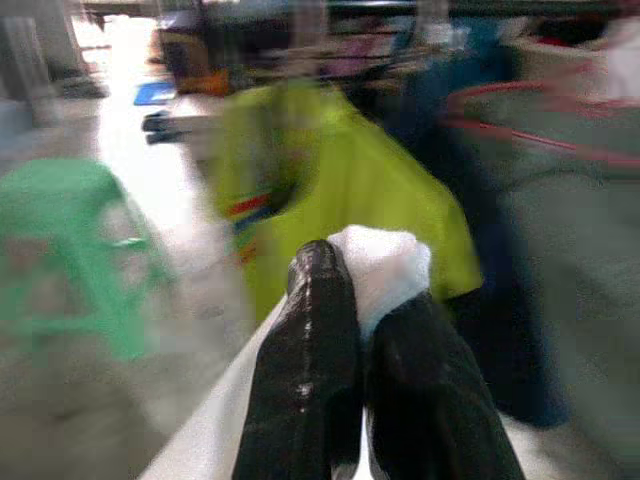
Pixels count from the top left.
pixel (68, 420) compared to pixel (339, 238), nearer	pixel (339, 238)
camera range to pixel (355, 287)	7.3 centimetres
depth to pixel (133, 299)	95.1 centimetres
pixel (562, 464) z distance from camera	84.5 centimetres
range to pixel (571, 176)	97.5 centimetres
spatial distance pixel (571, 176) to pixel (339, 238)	107.6 centimetres
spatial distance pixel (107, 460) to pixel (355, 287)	93.3 centimetres
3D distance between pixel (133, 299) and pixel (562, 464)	100.8 centimetres
